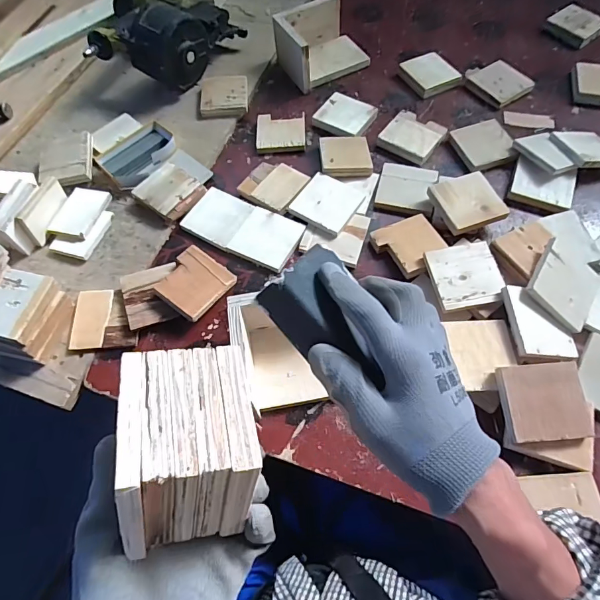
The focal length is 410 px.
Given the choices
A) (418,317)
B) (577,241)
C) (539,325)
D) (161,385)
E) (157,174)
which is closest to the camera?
(161,385)

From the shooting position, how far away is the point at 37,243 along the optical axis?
2.040ft

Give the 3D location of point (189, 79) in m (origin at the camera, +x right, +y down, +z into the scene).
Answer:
(-0.207, -0.413, 0.756)

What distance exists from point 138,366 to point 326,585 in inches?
13.76

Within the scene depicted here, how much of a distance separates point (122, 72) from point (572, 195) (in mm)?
849

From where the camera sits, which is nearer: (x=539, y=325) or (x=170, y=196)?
(x=539, y=325)

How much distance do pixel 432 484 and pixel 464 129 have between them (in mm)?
629

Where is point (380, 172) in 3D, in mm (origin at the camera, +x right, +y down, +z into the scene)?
(133, -210, 669)

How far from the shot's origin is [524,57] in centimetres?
78.9

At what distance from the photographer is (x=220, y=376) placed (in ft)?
0.853

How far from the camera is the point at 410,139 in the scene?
2.244ft

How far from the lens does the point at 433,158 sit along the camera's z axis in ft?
2.277

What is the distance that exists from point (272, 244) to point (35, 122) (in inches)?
20.63

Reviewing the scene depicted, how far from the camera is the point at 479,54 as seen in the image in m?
0.806

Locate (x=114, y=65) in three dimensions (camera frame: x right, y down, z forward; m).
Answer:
(-0.373, -0.470, 0.812)

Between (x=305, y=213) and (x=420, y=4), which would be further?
(x=420, y=4)

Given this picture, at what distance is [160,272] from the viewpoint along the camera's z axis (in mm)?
593

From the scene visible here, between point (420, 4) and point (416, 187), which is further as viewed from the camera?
point (420, 4)

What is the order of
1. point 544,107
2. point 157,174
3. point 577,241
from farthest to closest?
point 544,107 > point 157,174 > point 577,241

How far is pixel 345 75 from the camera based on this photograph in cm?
79.2

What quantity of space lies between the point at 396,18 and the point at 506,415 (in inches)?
32.94

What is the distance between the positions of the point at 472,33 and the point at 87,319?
2.949ft

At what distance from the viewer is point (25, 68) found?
30.85 inches
